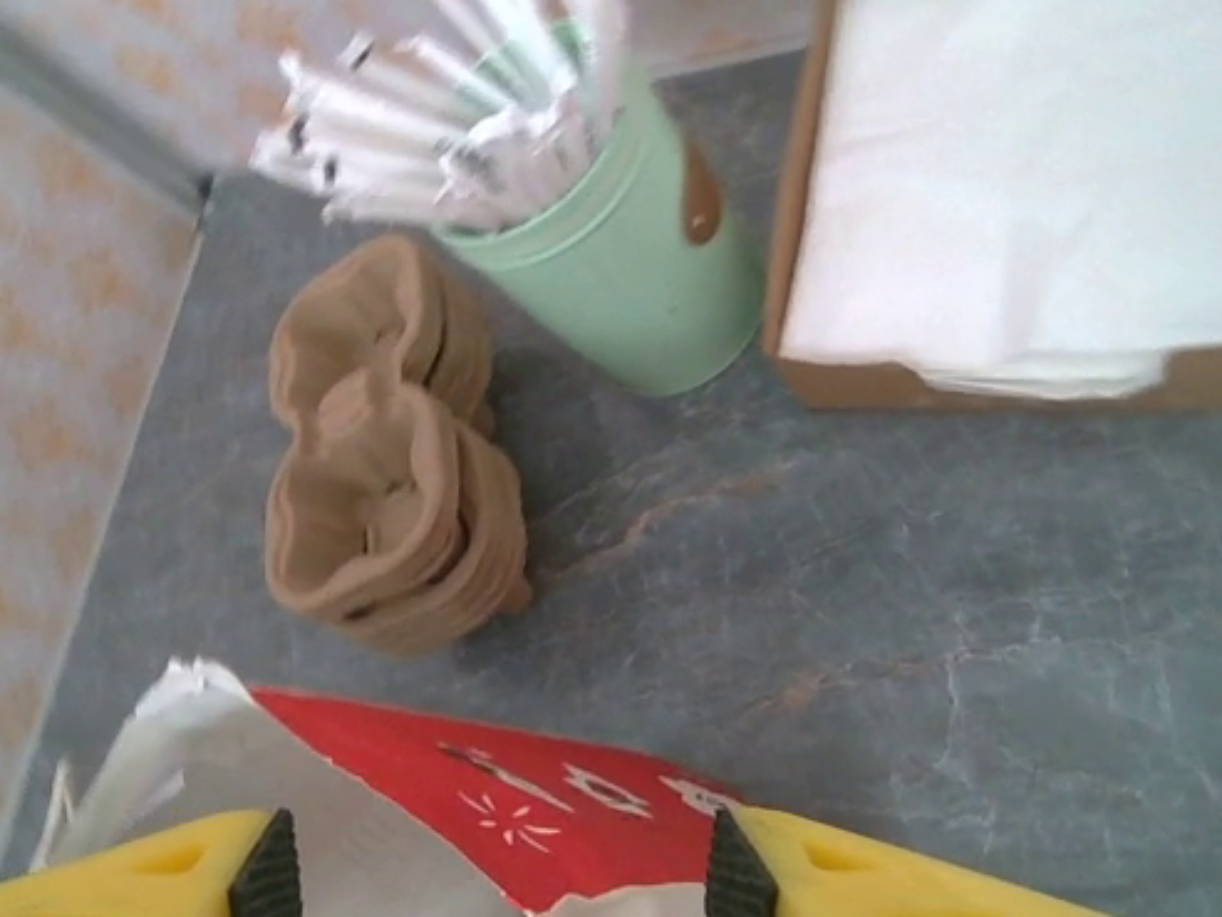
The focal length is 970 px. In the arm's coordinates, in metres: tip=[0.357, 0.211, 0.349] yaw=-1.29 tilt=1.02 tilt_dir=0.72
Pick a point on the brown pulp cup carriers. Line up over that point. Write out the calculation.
Brown pulp cup carriers: at (390, 484)
Spot straight below the gripper: (1021, 905)
Gap right in the picture ≈ -0.236 m
Gap up in the picture ≈ 0.195 m
Picture right, in the arm's axes = (cos(yaw), sin(yaw)) = (cos(-1.29), sin(-1.29)) = (0.277, -0.961)
Picture up, in the arm's axes = (-sin(yaw), cos(yaw)) = (0.961, 0.277)
Move = gap right · picture right + gap up · picture up = -0.236 · (0.277, -0.961) + 0.195 · (0.961, 0.277) = (0.122, 0.281) m
Target = tip + move = (0.357, 0.211) + (0.122, 0.281) = (0.479, 0.492) m
Distance to move = √(0.122² + 0.281²) = 0.306 m
Lined up already (within 0.02 m)? 0.306 ≥ 0.02, so no
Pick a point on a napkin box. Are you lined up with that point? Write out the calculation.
Napkin box: at (1034, 149)
Spot straight below the gripper: (1021, 905)
Gap right in the picture ≈ 0.067 m
Gap up in the picture ≈ 0.277 m
Picture right, in the arm's axes = (cos(yaw), sin(yaw)) = (cos(-1.29), sin(-1.29)) = (0.277, -0.961)
Picture up, in the arm's axes = (-sin(yaw), cos(yaw)) = (0.961, 0.277)
Move = gap right · picture right + gap up · picture up = 0.067 · (0.277, -0.961) + 0.277 · (0.961, 0.277) = (0.285, 0.012) m
Target = tip + move = (0.357, 0.211) + (0.285, 0.012) = (0.642, 0.223) m
Distance to move = √(0.285² + 0.012²) = 0.285 m
Lined up (within 0.02 m)? 0.285 ≥ 0.02, so no
